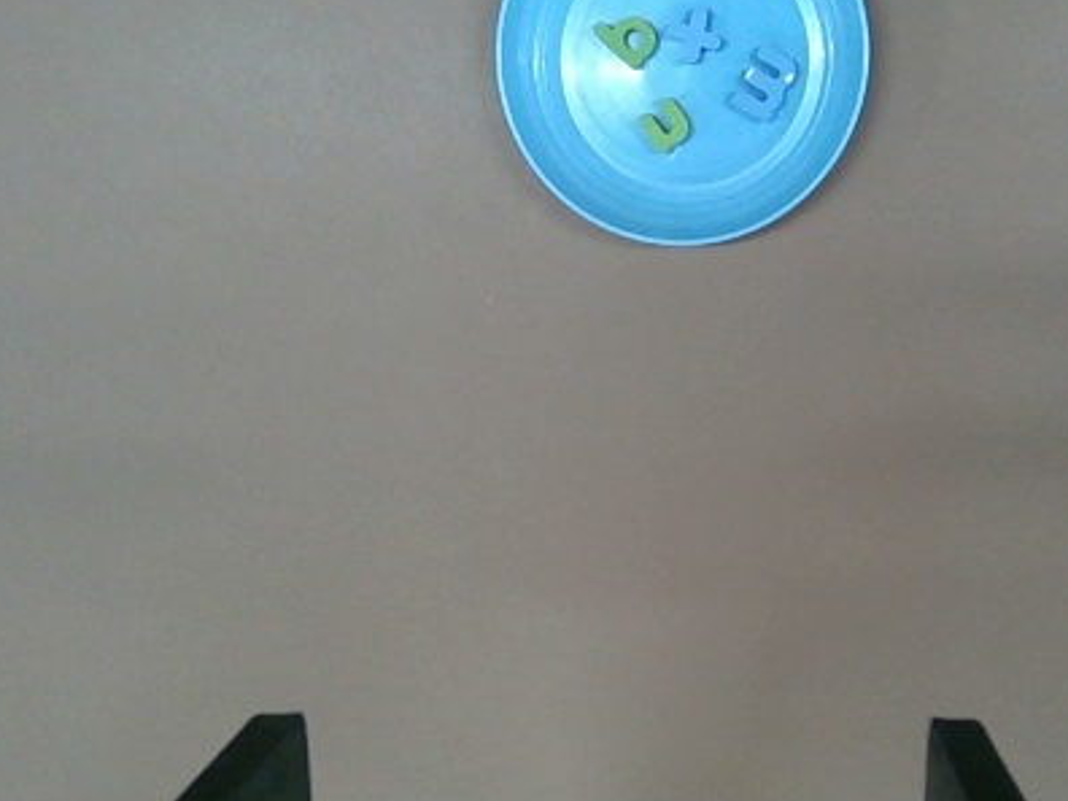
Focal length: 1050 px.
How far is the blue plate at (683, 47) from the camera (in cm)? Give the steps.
Real span ≈ 19.8 cm
Edges: (497, 52), (867, 52)
Span in the image = 867 - 497 = 370 px
Distance from the camera = focal length · real span / span in the image = 1050 · 19.8 / 370 = 56.2 cm
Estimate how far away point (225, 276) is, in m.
0.614
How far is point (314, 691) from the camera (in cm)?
67.0
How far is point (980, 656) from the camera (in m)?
0.643
